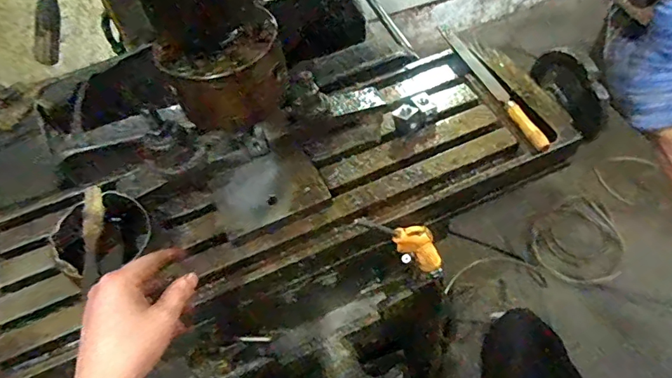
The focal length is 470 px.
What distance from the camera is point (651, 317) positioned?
135.5 cm

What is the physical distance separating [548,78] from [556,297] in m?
0.909

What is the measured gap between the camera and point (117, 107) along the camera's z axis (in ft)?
2.365

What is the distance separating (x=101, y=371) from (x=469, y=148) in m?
0.467

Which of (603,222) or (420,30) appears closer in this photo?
(603,222)

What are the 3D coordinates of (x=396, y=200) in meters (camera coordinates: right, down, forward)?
(0.074, 0.014, 0.575)

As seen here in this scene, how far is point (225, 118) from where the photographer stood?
0.574 m

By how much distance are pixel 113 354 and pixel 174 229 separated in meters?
0.244

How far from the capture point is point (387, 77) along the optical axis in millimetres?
687

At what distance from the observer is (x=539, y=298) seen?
1.365 m

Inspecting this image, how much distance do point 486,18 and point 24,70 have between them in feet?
6.056

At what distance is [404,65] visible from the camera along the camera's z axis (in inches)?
27.96

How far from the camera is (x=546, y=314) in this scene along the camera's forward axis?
1356mm

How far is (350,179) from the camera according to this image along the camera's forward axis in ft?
1.922

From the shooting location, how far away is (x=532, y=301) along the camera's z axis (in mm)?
1356

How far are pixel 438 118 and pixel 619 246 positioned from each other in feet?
3.717

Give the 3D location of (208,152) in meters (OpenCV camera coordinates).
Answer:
(-0.153, -0.044, 0.571)

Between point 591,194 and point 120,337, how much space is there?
4.947ft

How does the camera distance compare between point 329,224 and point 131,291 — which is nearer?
point 131,291

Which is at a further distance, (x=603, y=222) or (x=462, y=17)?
(x=462, y=17)

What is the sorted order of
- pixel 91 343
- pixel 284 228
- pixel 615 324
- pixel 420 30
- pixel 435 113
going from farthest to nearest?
pixel 420 30 → pixel 615 324 → pixel 435 113 → pixel 284 228 → pixel 91 343

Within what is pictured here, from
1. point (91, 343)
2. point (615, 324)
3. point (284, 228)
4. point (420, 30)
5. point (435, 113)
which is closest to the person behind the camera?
point (91, 343)

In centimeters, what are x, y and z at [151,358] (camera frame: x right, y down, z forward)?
(-13.8, 12.7, 35.2)
